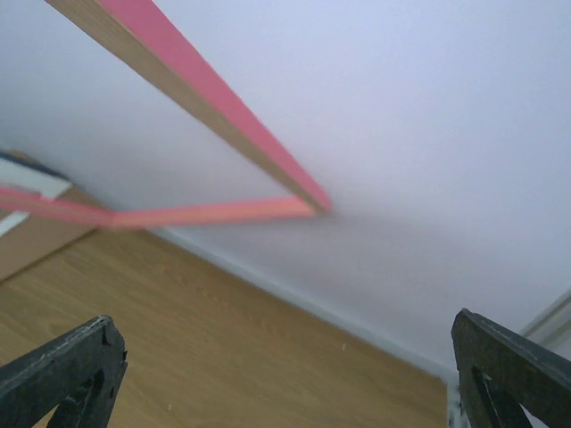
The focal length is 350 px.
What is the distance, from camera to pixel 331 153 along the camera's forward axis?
1.524 feet

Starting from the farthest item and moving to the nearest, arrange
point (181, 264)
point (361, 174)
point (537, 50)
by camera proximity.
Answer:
point (181, 264)
point (361, 174)
point (537, 50)

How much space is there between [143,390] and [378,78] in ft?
1.569

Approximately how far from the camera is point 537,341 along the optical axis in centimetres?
47.7

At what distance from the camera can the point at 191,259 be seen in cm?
62.5

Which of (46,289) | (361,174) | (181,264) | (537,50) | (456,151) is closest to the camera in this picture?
(537,50)

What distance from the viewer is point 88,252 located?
581mm

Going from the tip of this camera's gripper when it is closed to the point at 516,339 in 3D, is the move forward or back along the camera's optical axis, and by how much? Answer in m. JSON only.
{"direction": "back", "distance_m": 0.021}

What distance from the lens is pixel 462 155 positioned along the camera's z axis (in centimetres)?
40.4

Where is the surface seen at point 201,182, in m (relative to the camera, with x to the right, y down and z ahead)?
(-0.142, -0.055, 0.577)

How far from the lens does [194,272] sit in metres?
0.606

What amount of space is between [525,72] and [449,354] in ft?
1.428

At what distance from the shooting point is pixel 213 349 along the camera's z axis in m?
0.506

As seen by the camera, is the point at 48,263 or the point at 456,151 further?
the point at 48,263

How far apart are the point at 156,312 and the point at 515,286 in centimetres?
51.2

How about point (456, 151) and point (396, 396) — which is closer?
point (456, 151)

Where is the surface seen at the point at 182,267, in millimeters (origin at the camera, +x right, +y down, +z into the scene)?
(-182, 90, 609)

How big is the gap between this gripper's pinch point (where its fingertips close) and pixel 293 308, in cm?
52.0

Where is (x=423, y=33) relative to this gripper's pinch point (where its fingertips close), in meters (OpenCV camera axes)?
(0.140, -0.220, 0.260)

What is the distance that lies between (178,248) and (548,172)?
1.841 ft

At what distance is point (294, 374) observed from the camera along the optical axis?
0.508 m

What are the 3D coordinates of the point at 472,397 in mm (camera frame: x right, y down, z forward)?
(45, 44, 84)

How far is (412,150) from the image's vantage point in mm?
422

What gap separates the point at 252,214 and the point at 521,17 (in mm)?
396

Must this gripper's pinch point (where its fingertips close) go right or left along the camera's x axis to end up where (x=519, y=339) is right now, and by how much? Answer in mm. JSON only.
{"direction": "right", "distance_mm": 50}

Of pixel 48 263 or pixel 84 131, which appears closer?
pixel 48 263

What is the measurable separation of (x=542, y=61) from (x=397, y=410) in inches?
18.63
